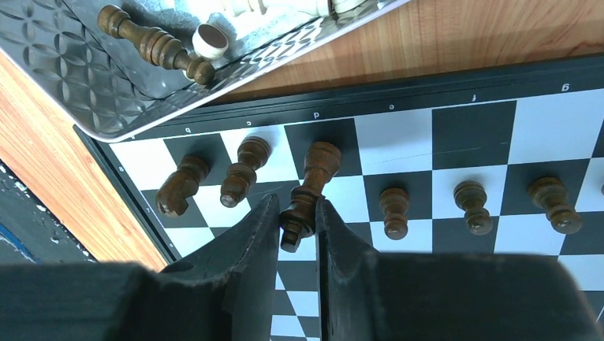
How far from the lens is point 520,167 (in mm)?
162

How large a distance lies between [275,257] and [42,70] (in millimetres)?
129

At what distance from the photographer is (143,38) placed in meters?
0.152

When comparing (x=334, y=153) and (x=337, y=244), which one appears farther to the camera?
(x=334, y=153)

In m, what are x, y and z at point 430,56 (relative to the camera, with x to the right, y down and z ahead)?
(0.061, -0.054, 0.157)

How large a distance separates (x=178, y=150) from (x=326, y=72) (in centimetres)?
9.4

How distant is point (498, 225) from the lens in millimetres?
188

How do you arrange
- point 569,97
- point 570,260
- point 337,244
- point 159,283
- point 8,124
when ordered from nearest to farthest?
point 159,283 → point 337,244 → point 569,97 → point 570,260 → point 8,124

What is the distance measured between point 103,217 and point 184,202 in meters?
0.146

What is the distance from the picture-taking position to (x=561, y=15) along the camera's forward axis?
138mm

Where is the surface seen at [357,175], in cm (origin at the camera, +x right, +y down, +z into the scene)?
(3.0, 0.2, 18.2)

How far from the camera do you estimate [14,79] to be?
20.6 centimetres

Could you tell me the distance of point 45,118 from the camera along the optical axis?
22.2cm

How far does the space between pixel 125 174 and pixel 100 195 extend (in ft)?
0.227

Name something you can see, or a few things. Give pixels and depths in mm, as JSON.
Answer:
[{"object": "board", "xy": [468, 130], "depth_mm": 155}]

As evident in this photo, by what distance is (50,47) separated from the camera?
0.154 meters

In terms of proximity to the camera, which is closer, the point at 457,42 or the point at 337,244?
the point at 337,244

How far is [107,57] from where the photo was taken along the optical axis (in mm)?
179
